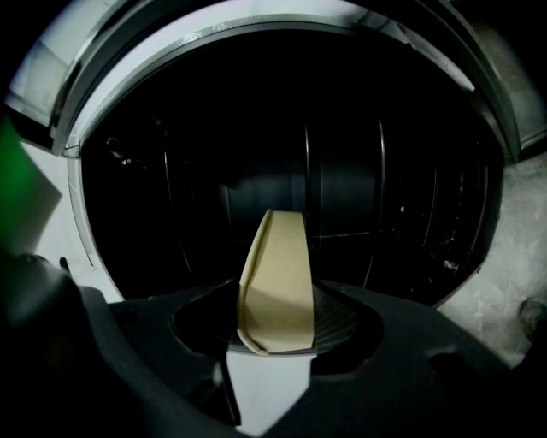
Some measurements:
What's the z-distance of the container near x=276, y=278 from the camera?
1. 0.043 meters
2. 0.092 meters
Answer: 2
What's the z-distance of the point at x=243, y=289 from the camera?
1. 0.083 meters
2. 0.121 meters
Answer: 1
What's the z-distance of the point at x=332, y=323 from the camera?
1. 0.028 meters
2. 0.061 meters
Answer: 2
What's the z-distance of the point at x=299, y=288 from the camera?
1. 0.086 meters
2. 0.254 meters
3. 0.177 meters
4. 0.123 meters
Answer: 1
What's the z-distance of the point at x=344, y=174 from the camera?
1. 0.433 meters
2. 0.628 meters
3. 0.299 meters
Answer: 3
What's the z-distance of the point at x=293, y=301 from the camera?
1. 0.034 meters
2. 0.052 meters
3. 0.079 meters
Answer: 3
